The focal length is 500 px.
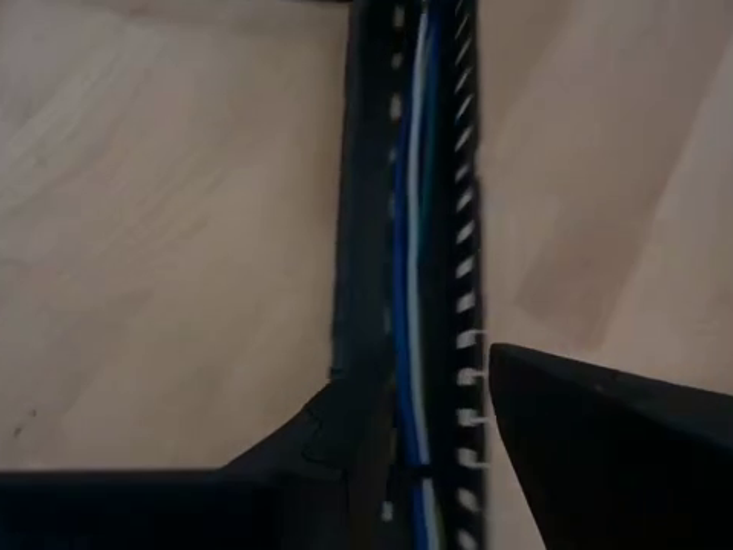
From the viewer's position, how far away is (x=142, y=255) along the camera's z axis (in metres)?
0.207

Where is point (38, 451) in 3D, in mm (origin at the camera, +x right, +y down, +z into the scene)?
(-118, 64, 186)

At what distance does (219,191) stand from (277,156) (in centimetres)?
3.0

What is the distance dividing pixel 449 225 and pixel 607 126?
10.4cm

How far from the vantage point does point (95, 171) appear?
0.213m

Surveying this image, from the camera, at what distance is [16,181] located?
209mm

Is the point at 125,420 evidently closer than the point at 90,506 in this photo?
No

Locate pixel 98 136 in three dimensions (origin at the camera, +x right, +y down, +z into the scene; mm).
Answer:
(-113, -59, 217)

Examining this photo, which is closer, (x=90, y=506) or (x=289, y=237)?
(x=90, y=506)

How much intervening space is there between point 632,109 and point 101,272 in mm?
263

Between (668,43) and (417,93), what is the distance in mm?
153

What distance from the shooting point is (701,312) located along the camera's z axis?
22.4 centimetres

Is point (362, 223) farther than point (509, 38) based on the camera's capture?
No

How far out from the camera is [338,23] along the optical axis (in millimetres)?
242

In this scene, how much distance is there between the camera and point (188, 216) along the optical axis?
0.697ft

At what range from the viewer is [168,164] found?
21.7cm

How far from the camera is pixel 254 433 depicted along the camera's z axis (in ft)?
0.636
